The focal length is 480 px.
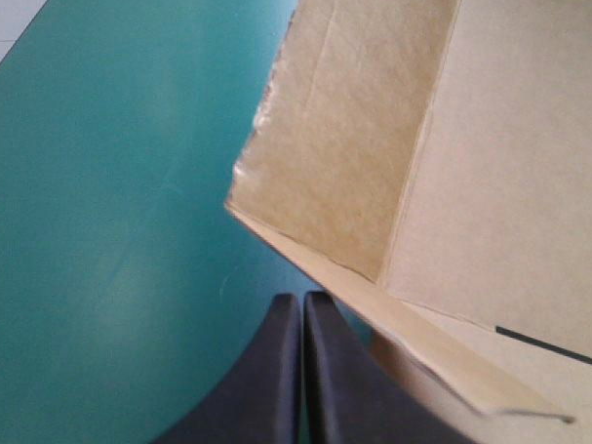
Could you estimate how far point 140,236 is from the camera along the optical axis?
314mm

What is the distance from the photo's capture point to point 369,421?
6.8 centimetres

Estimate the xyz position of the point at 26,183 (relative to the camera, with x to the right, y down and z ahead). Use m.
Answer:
(-0.191, -0.027, 0.346)

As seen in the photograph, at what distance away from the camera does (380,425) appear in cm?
6.6

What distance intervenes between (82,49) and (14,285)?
26.3 cm

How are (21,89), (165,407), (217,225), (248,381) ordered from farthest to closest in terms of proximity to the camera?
(21,89)
(217,225)
(165,407)
(248,381)

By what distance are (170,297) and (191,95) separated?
7.72 inches

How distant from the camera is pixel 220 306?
280 millimetres

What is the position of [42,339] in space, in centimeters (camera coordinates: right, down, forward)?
(-13.9, 6.4, 27.1)

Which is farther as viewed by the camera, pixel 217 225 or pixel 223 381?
pixel 217 225

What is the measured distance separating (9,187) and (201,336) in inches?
7.46

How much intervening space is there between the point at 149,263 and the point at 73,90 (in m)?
0.207

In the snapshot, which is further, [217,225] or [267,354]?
[217,225]

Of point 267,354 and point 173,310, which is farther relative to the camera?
point 173,310

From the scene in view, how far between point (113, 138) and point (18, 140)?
0.242ft

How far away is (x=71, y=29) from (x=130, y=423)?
0.402 meters

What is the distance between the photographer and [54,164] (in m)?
0.358

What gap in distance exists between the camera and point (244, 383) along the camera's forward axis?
0.079m

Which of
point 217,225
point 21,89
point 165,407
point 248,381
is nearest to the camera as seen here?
point 248,381

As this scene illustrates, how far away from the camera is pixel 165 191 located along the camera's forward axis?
0.338m

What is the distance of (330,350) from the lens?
0.089 metres

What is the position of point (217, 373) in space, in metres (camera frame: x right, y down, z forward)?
(-0.041, 0.079, 0.256)

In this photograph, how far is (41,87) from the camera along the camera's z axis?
41.9 cm
